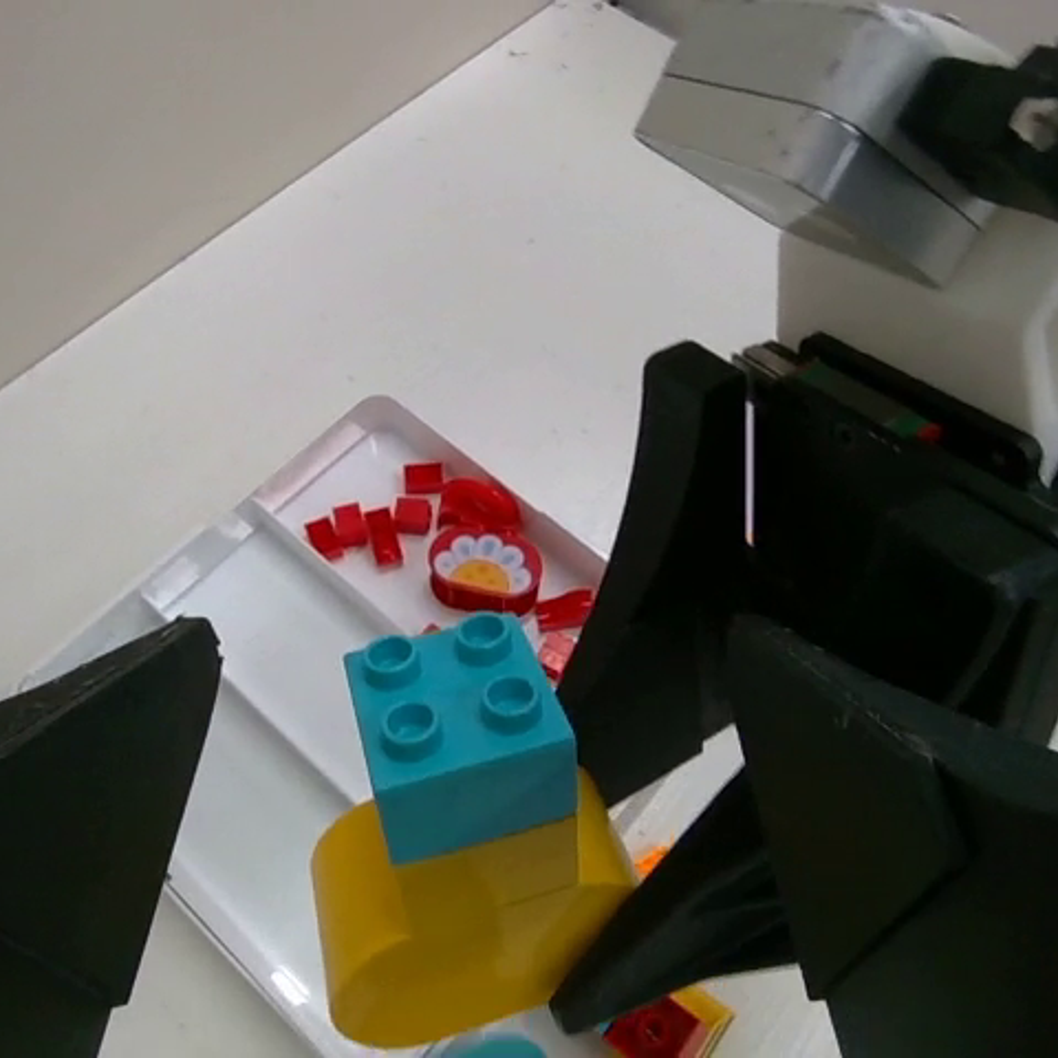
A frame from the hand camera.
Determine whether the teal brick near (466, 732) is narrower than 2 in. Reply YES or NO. YES
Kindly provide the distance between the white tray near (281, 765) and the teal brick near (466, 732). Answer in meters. 0.35 m
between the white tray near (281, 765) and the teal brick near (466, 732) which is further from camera the white tray
